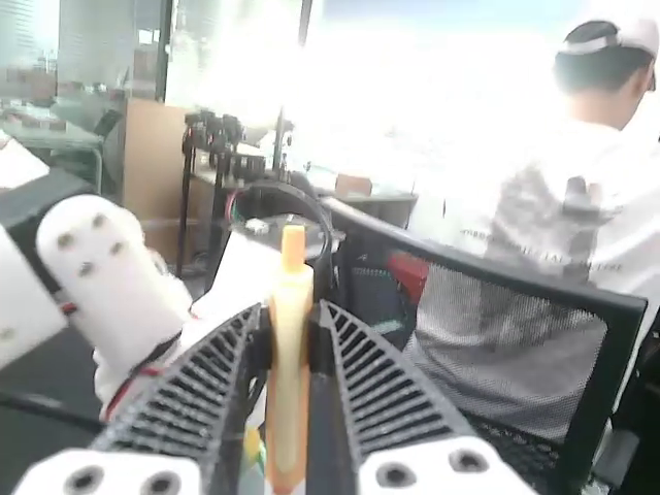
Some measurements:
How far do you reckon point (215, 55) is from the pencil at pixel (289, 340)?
119 in

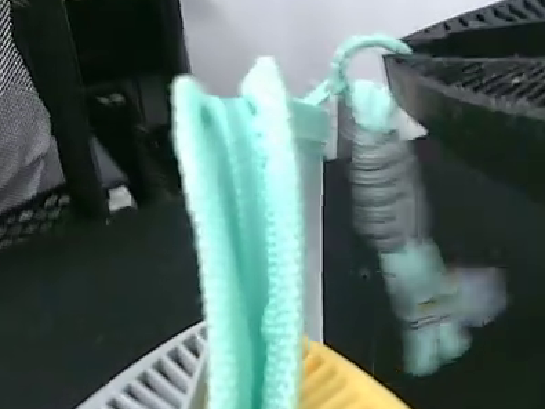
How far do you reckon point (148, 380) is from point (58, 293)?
16 in

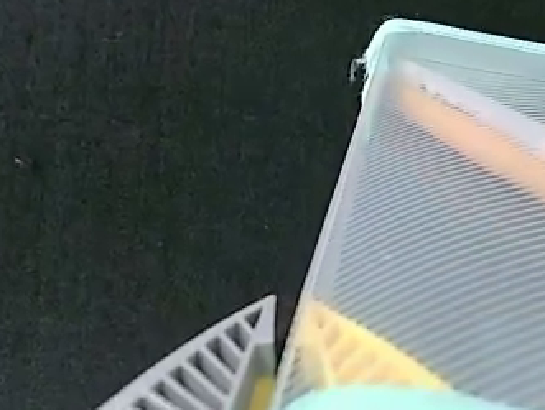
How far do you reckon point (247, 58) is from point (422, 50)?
2 in

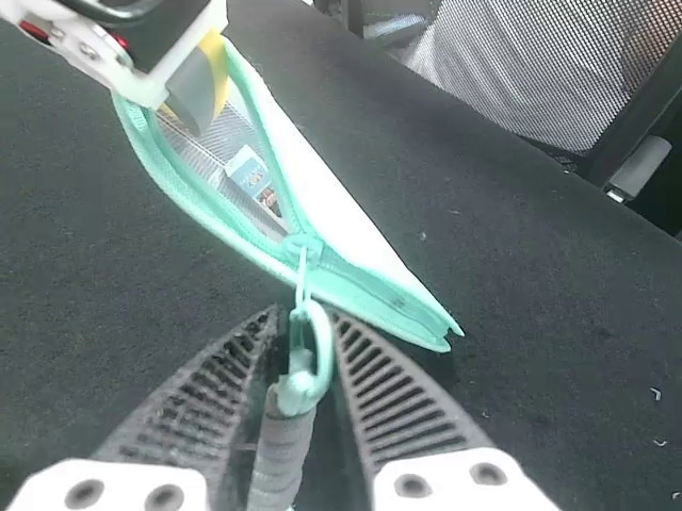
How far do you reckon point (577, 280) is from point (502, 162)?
5 in

